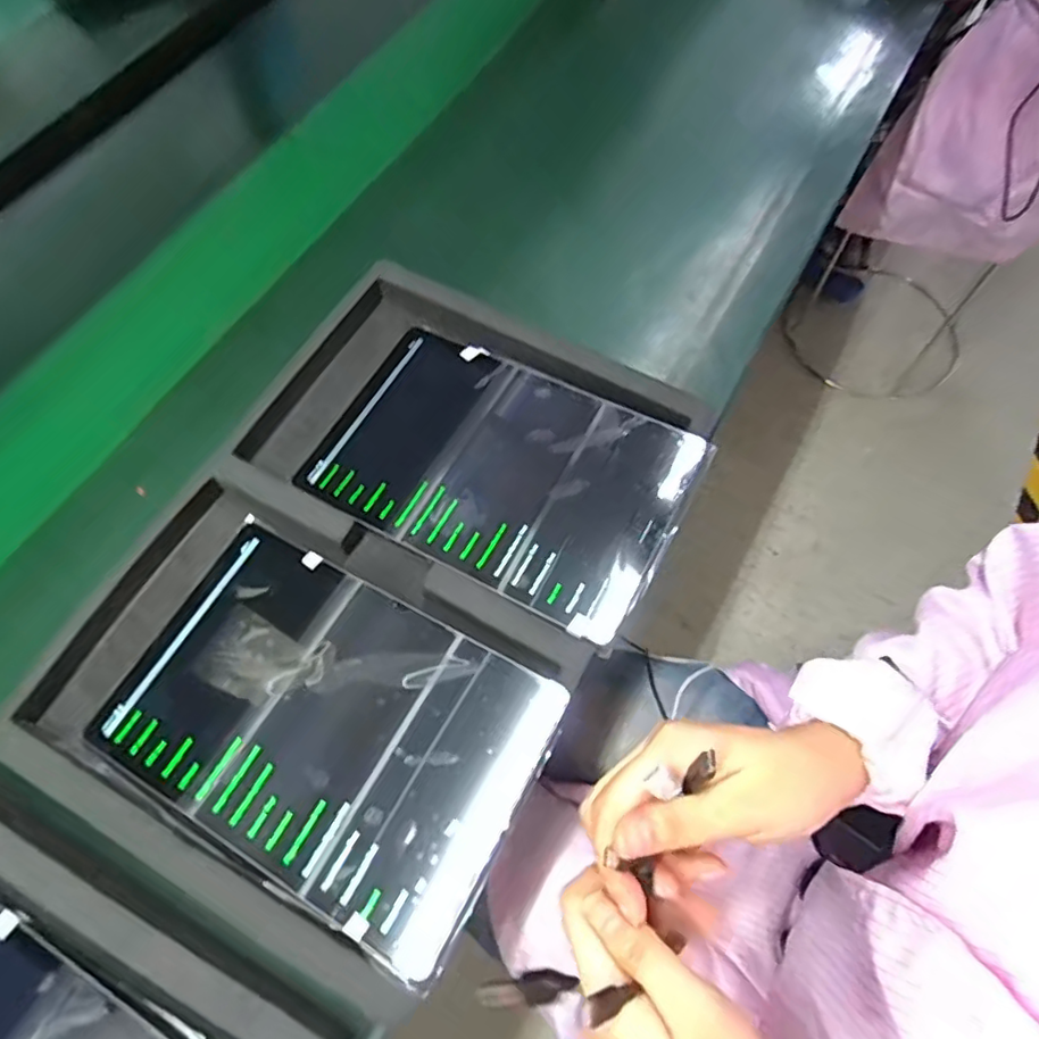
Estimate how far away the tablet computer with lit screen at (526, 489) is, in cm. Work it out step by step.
Edges: (363, 390), (664, 550)
Physical size ≈ 24.5 cm
Size in the image = √((664 − 363)² + (550 − 390)²) = 341 px
Focal length ≈ 660 px
Depth = focal length × physical size / size in the image = 660 × 24.5 / 341 = 47.4 cm
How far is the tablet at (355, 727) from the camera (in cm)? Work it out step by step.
Edges: (128, 672), (490, 862)
Physical size ≈ 24.9 cm
Size in the image = √((490 − 128)² + (862 − 672)²) = 409 px
Depth = focal length × physical size / size in the image = 660 × 24.9 / 409 = 40.2 cm
